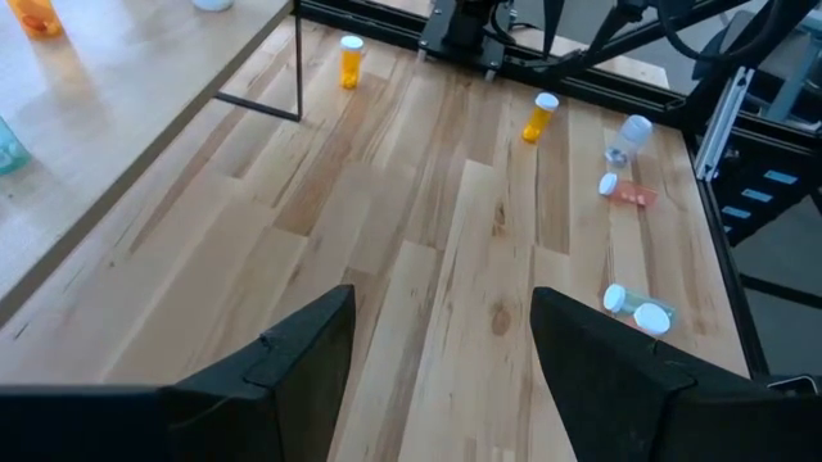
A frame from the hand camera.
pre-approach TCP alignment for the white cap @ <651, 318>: right 7.4 inches, then down 5.1 inches
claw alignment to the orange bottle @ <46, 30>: left 10.5 inches, then up 3.6 inches
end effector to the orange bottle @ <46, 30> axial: 8.7 inches
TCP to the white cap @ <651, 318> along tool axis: 8.1 inches
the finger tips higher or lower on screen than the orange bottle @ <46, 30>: lower
